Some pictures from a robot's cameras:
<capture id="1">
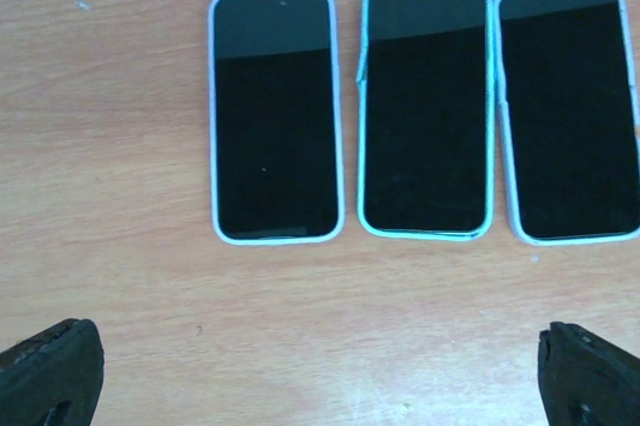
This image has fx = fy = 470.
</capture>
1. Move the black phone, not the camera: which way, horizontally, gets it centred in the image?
Left
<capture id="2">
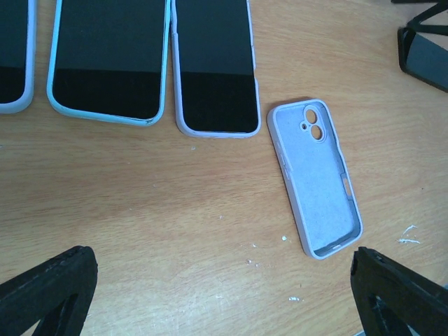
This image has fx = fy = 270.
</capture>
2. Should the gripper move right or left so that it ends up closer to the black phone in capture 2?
Left
